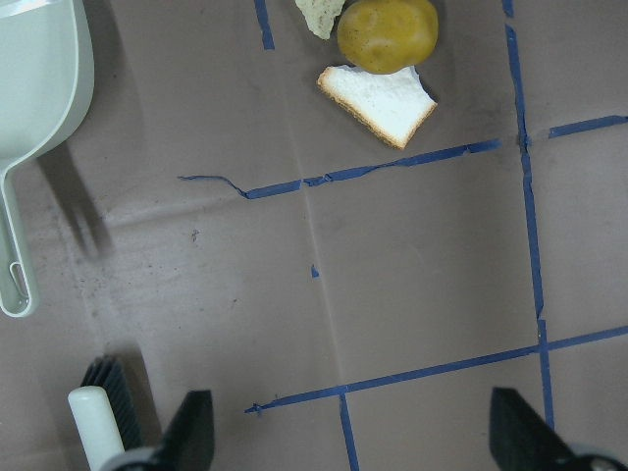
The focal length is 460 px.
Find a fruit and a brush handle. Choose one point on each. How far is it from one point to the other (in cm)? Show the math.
Fruit: at (387, 36), depth ≈ 39.6 cm
Brush handle: at (90, 406), depth ≈ 45.0 cm
Difference in the image plane ≈ 44.5 cm
Depth difference = 45.0 - 39.6 = 5.4 cm
Straight-line distance = √(difference in the image plane² + depth difference²) = √(44.5² + 5.4²) = 44.8 cm
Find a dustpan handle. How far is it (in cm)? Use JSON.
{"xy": [18, 285], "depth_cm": 40.6}
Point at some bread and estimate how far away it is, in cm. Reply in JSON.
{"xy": [391, 103], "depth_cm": 44.7}
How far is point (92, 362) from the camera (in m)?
0.51
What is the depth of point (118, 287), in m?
0.49
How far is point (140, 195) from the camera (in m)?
0.47
